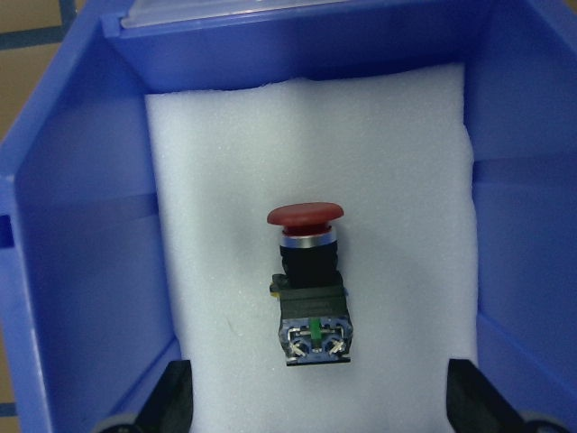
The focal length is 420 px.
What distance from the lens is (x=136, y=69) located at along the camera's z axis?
0.211 metres

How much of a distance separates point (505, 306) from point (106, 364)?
0.592 feet

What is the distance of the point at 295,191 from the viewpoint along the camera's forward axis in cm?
22.9

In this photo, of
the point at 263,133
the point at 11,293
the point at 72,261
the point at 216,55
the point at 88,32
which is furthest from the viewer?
the point at 263,133

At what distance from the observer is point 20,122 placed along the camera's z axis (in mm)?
144

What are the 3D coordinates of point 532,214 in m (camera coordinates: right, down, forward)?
(0.098, -0.002, 0.170)

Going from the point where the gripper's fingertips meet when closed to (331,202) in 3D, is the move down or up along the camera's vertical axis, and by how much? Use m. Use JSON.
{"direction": "up", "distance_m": 0.066}

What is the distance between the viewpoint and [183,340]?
239mm

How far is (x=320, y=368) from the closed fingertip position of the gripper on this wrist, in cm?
8.4

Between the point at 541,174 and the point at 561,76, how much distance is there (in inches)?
1.44

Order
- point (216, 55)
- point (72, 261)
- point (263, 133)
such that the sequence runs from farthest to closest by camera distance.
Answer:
point (263, 133) → point (216, 55) → point (72, 261)

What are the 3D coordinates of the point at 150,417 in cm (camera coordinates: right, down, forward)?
(-3.7, 5.3, 11.1)

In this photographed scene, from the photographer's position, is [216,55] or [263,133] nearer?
[216,55]

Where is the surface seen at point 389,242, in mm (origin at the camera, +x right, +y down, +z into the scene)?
(54, 13, 230)

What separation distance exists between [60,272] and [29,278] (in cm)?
1.5

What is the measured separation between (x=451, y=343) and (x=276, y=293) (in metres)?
0.106

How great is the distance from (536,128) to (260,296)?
0.512 feet

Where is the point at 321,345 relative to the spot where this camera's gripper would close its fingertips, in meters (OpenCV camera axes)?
(0.003, 0.006, 0.048)

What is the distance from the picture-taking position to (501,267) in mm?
201

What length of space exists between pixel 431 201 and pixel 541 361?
0.091m

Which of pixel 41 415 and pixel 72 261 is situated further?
pixel 72 261

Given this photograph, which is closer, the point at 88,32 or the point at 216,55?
the point at 88,32

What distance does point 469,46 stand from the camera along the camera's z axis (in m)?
0.207

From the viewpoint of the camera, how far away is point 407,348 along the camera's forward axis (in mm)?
236

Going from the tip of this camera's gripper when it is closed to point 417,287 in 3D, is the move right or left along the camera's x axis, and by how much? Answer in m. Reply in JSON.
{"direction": "right", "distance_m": 0.058}

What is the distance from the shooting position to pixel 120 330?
0.598 ft

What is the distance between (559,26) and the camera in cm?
14.5
